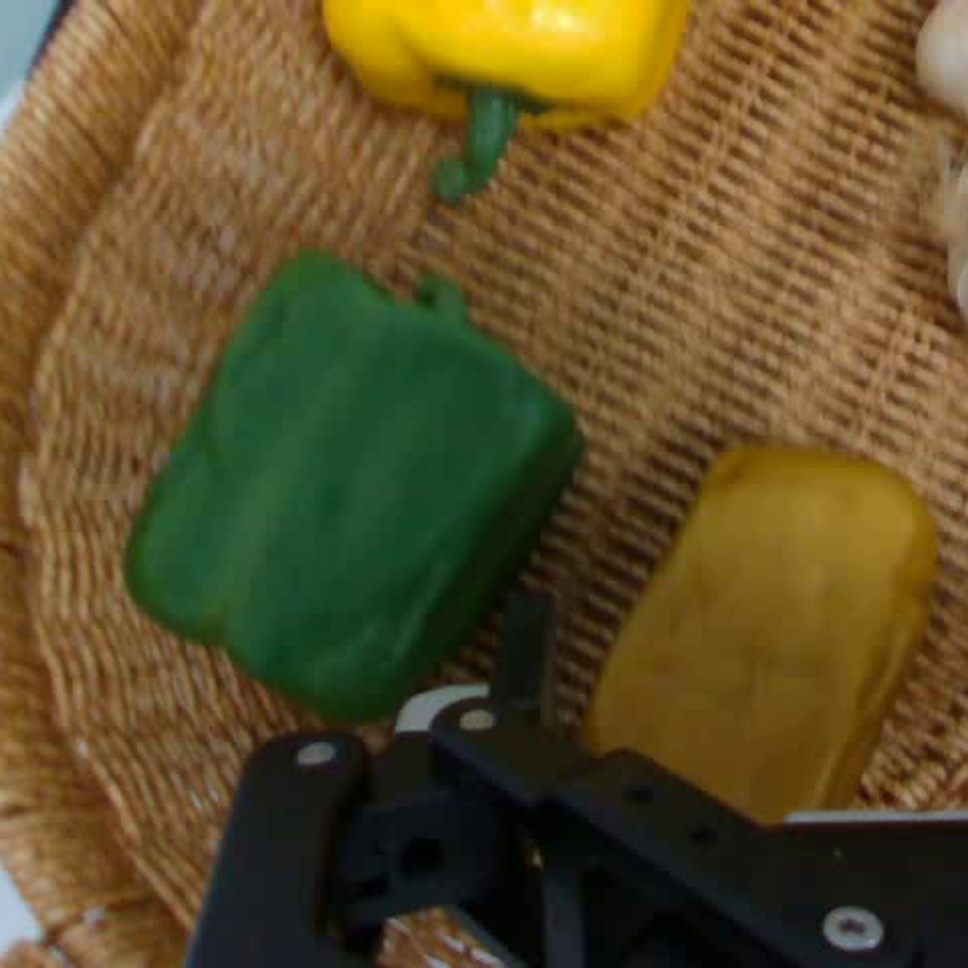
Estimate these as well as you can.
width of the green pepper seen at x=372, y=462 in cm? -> approximately 6.9 centimetres
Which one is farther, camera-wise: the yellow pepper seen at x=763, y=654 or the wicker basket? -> the wicker basket
